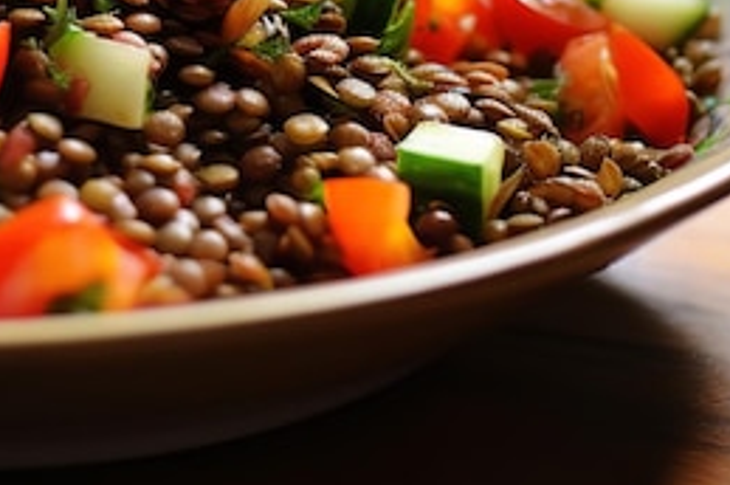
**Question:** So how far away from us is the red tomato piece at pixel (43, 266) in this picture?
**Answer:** about 18.1 inches

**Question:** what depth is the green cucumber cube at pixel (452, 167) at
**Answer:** about 19.6 inches

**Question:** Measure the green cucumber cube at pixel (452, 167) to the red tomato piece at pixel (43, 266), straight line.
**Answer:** about 3.0 inches

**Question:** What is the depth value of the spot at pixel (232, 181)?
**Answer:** about 19.7 inches

